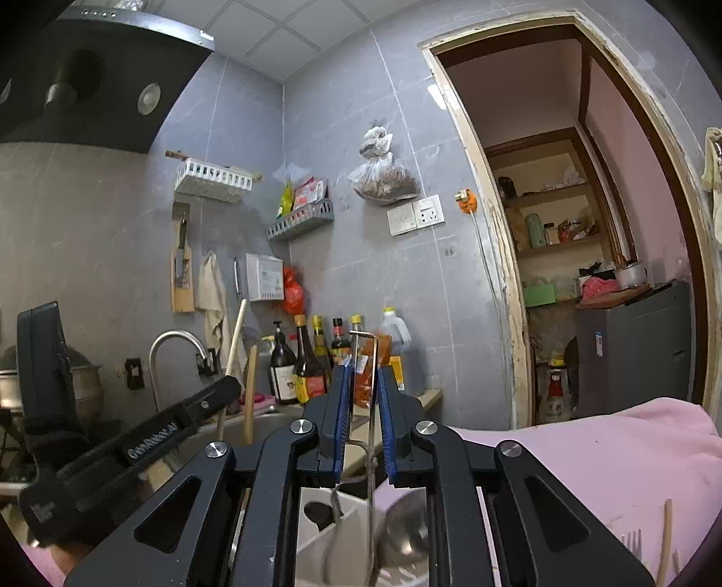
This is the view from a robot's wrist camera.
nearer the camera? the spot at (326, 459) or the spot at (493, 427)
Tell me briefly.
Answer:
It looks like the spot at (326, 459) is nearer.
nearer the camera? the spot at (171, 334) or the spot at (289, 144)
Tell me briefly.
Answer:
It looks like the spot at (171, 334) is nearer.
nearer the camera? the spot at (278, 109) or the spot at (381, 317)
Tell me briefly.
Answer:
It looks like the spot at (381, 317) is nearer.
Looking at this photo, what's the depth of the spot at (530, 121)? Answer in cm. Tell me briefly.
Answer:
Somewhere near 145.9 cm.
How far is the spot at (278, 109) away from the spot at (493, 427)? Answer in cm. Tell me briefly.
Answer:
About 162.4 cm apart.
